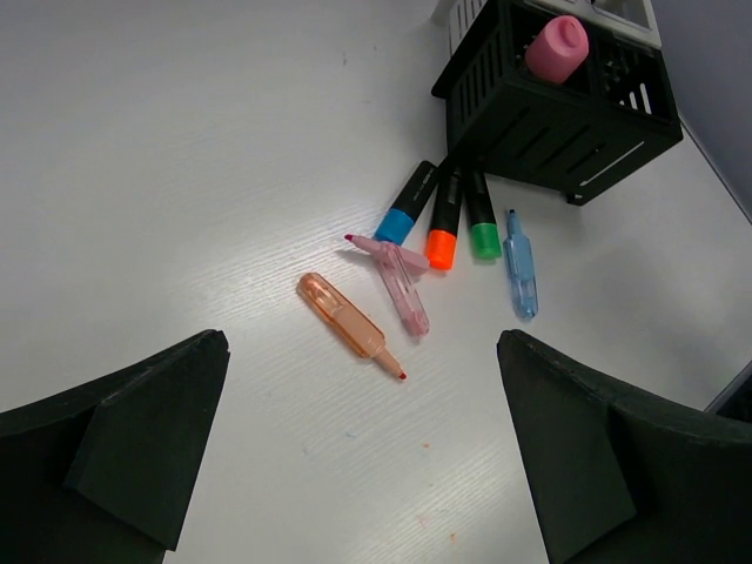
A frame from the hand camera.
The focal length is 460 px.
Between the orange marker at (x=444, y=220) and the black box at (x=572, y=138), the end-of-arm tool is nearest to the orange marker.
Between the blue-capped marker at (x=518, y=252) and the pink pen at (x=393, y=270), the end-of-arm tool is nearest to the pink pen.
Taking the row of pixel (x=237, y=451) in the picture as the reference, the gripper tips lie above it.
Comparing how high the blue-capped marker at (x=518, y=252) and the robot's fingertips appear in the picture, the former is higher.
